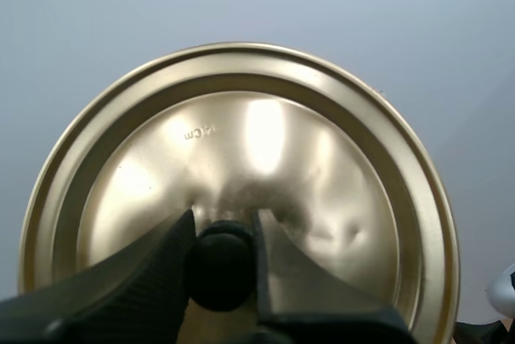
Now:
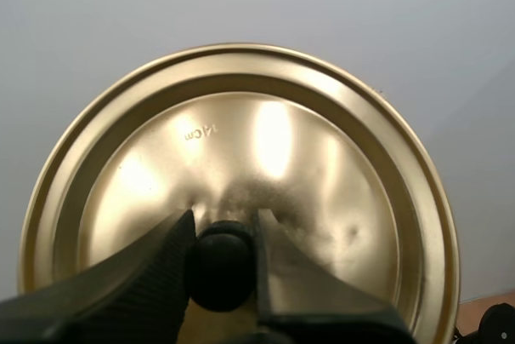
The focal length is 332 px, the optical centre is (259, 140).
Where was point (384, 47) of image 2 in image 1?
[384, 72]
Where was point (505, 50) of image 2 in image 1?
[502, 68]
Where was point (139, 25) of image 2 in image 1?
hidden
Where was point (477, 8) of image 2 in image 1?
[470, 30]
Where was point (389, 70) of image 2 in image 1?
[390, 93]
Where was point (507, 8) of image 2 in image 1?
[500, 29]
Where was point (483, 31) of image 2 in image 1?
[479, 51]
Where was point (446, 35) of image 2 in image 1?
[443, 57]
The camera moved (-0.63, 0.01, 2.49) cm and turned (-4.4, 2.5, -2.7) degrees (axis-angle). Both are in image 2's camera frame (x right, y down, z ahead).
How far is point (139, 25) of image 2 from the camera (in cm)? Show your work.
In image 1: hidden, so can't triangulate
Depth by eye ≈ 36.6 cm
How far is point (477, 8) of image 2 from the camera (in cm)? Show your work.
In image 1: (470, 30)
Lens distortion: small
Corrected for the turn = (470, 30) rotated by (4.4, -2.5, 2.7) degrees = (461, 14)
Parallax in x = 461 - 477 = -16 px
Pixels from centre = 461 - 259 = 202 px
Depth = (focal length · move right - pixels from centre · move ahead) / parallax = (332 · (-0.63) - 202 · 2.49) / (-16) = (-209.16 - 502.98) / (-16) = -712.14 / (-16) = 44.5 cm
